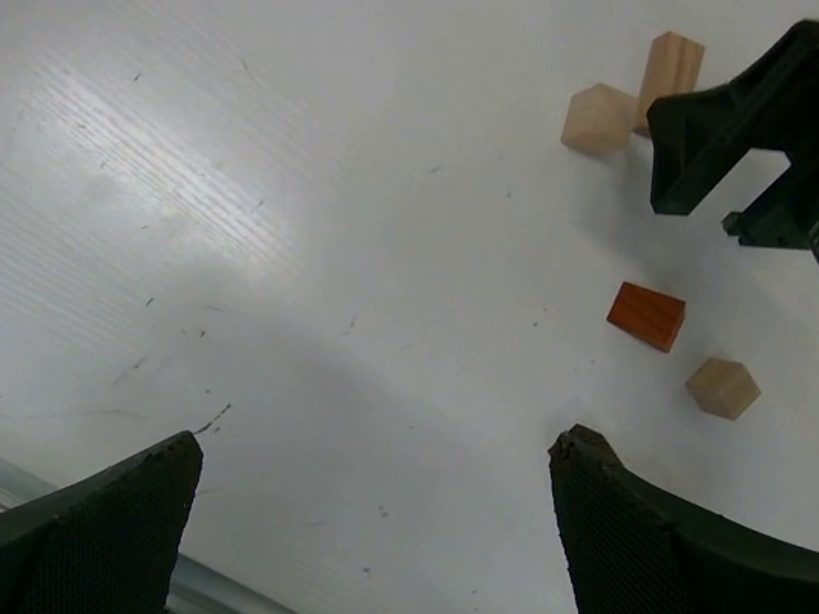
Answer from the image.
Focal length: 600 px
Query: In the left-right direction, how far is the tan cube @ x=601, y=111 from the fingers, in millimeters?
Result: Roughly 124 mm to the right.
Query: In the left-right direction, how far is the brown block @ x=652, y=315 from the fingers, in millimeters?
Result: Roughly 173 mm to the right.
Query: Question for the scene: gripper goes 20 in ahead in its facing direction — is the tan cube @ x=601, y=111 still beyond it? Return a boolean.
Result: false
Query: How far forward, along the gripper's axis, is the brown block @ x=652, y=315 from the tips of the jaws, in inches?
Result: 7.9 in more.
